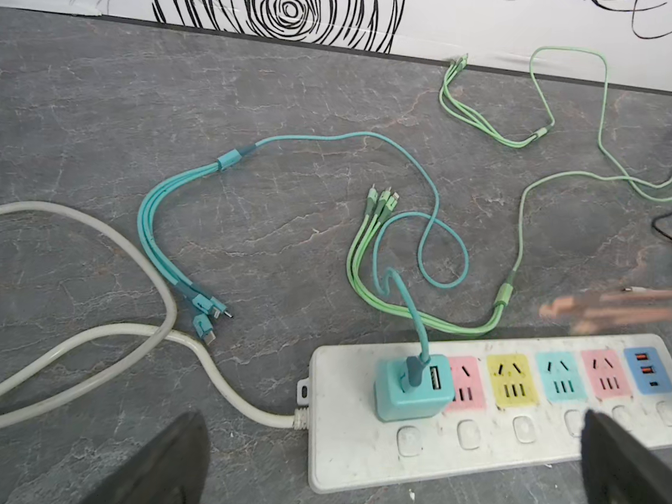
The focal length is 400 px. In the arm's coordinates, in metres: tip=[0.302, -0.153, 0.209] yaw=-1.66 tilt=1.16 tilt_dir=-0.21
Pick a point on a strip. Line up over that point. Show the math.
Strip: at (494, 447)
Going straight down, the gripper lands at: (307, 503)
Offset right in the image ~ 0.117 m
Offset up in the image ~ 0.027 m
Image right, in the arm's axes = (cos(yaw), sin(yaw)) = (cos(-1.66), sin(-1.66)) = (-0.089, -0.996)
Image up, in the arm's axes = (-sin(yaw), cos(yaw)) = (0.996, -0.089)
Move = offset right * image right + offset up * image up = 0.117 * (-0.089, -0.996) + 0.027 * (0.996, -0.089) = (0.016, -0.119) m
Goal = tip + move = (0.302, -0.153) + (0.016, -0.119) = (0.318, -0.272) m
Length of the move = sqrt(0.016**2 + (-0.119)**2) = 0.120 m
Already lined up (within 0.02 m)? 0.120 >= 0.02, so no
